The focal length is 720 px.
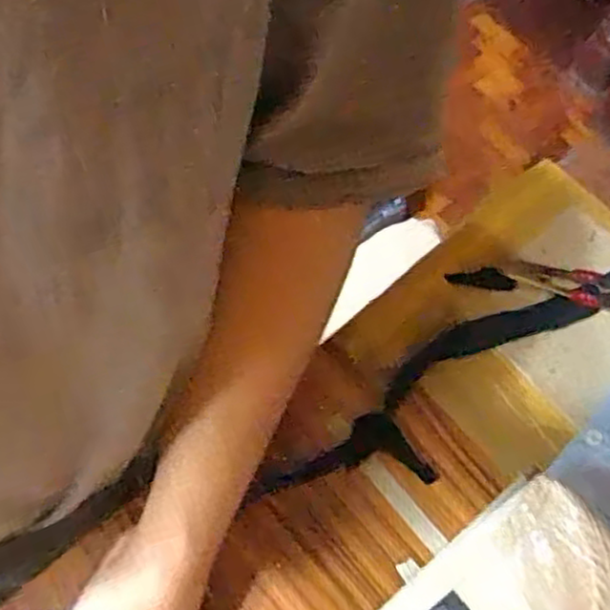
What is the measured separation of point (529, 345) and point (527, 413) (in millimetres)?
48

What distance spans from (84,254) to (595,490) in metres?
0.329

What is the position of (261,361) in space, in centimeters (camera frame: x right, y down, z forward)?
(-2.2, 2.9, 37.5)

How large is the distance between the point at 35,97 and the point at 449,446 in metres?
0.348

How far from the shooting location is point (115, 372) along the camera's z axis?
1.009 feet

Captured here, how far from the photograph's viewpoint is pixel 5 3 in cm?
17.3

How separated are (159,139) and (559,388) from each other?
13.50 inches

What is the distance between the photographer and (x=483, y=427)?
1.536 ft

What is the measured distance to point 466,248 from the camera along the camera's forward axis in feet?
1.664

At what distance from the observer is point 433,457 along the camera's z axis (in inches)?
18.14

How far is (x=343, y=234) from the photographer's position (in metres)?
0.363

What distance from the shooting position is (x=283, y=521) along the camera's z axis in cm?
44.4

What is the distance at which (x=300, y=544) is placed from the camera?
1.442ft

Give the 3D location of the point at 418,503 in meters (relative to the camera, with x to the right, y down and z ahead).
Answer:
(0.071, 0.124, 0.450)

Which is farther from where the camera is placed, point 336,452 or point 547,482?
point 336,452

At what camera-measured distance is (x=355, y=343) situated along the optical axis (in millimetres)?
485

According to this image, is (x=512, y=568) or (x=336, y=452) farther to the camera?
(x=336, y=452)

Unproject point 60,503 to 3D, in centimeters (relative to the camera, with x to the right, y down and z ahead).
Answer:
(-12.7, 10.3, 37.8)

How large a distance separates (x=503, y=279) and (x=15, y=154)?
37.5cm

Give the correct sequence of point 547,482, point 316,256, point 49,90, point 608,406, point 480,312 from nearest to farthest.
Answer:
point 49,90 → point 316,256 → point 547,482 → point 608,406 → point 480,312

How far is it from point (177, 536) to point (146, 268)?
6.28 inches

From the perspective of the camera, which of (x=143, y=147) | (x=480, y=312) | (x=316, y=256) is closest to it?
(x=143, y=147)

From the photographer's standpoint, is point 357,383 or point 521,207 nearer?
point 357,383
